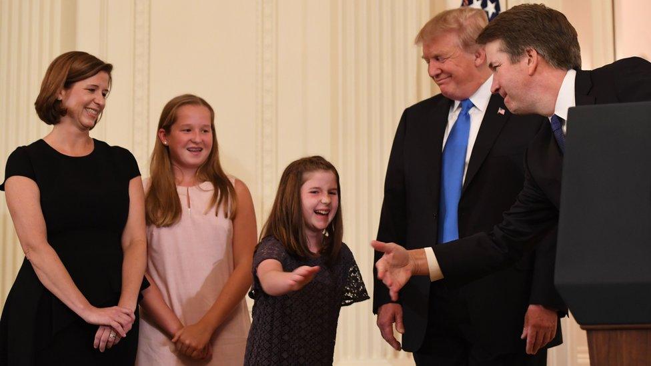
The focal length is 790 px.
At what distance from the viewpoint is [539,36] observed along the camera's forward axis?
2.36m

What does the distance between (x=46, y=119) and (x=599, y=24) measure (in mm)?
3348

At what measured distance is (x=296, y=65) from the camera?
15.4ft

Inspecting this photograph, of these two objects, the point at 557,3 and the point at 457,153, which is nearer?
the point at 457,153

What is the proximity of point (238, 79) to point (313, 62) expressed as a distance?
455 mm

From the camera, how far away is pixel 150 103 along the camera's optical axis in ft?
15.0

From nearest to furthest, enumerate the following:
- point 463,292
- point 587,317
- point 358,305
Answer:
point 587,317 → point 463,292 → point 358,305

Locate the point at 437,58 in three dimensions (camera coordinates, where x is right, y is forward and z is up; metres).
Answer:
(0.43, 3.02, 0.47)

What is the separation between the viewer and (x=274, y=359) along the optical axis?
106 inches

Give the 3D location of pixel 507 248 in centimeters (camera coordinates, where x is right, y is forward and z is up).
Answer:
(55, 243, -20)

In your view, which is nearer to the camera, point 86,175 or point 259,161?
point 86,175

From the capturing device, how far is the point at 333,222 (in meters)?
2.96

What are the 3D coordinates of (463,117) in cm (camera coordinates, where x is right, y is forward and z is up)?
(51, 294, 24)

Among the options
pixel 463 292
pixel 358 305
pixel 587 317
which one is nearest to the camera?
pixel 587 317

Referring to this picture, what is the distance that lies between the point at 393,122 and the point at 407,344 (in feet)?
6.65

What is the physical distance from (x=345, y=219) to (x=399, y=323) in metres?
1.66

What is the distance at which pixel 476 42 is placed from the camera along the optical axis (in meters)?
2.62

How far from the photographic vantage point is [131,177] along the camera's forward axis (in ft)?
10.0

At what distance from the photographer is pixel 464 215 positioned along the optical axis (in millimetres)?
2773

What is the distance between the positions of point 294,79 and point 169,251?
5.97 ft

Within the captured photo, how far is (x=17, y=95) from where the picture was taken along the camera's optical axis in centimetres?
449

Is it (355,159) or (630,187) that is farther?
(355,159)

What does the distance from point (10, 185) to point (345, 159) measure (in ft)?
7.12
